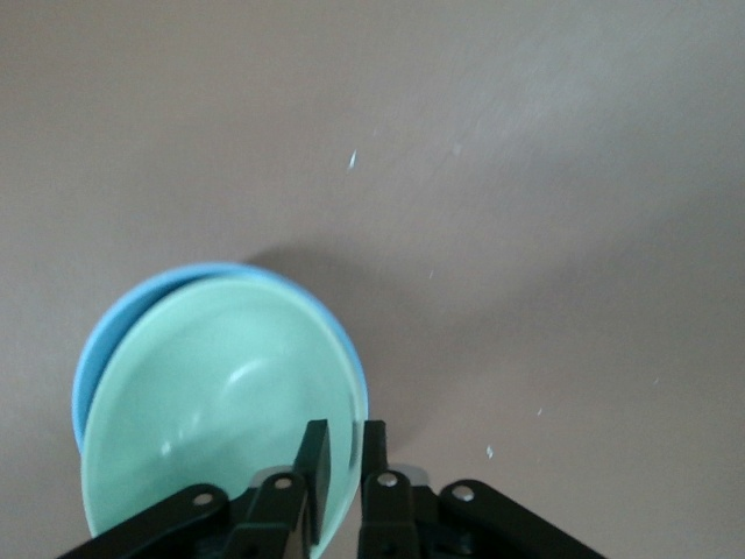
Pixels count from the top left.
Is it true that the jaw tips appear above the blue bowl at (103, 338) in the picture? No.
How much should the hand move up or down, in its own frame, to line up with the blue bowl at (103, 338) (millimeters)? Up by 29 mm.
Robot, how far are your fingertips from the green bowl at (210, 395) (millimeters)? 99 mm.
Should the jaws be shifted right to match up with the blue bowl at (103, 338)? No.
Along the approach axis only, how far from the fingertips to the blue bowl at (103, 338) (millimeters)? 46 mm.
